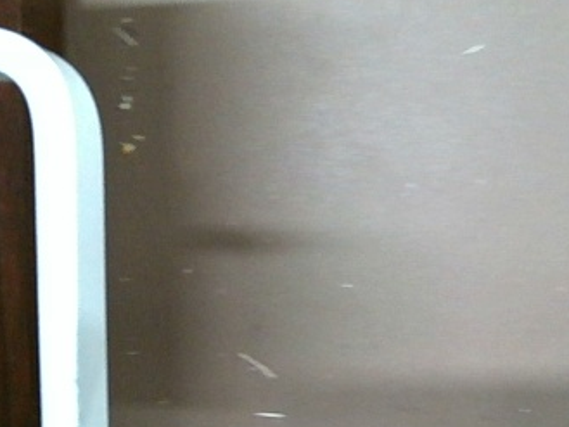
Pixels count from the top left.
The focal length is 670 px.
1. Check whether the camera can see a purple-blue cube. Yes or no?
No.
